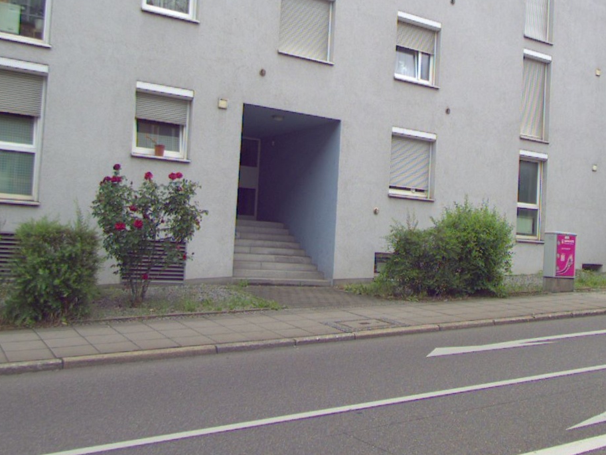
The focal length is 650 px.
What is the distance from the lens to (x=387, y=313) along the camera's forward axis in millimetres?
10658

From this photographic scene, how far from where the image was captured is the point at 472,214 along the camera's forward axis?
13588 millimetres

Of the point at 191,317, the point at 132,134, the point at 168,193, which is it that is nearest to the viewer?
the point at 191,317

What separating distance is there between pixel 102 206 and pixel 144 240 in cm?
90

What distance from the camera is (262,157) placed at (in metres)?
18.1

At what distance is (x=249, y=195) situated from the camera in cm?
1882

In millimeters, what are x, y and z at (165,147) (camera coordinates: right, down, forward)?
(-2744, -1533, 13022)

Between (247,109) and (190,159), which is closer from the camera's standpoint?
(190,159)

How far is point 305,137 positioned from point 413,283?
4.71 metres

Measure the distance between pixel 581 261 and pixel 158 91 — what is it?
551 inches

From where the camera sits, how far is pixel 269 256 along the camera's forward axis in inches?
600

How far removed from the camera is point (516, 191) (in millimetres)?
18499

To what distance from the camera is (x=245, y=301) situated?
37.3 feet

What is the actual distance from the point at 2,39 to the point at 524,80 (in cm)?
1353

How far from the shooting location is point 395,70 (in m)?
16.0

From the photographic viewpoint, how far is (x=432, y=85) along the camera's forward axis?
16384 mm

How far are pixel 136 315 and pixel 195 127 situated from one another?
4622 millimetres

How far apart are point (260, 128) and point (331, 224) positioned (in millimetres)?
3983

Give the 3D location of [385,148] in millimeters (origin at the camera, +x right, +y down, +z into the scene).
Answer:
(2002, -1837, 15722)

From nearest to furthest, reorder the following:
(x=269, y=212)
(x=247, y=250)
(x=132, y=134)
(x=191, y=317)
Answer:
(x=191, y=317), (x=132, y=134), (x=247, y=250), (x=269, y=212)

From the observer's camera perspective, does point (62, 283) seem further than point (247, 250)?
No

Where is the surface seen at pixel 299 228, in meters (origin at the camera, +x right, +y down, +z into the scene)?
(-0.11, 0.03, 16.16)

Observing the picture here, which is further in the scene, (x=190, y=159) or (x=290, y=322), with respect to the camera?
(x=190, y=159)
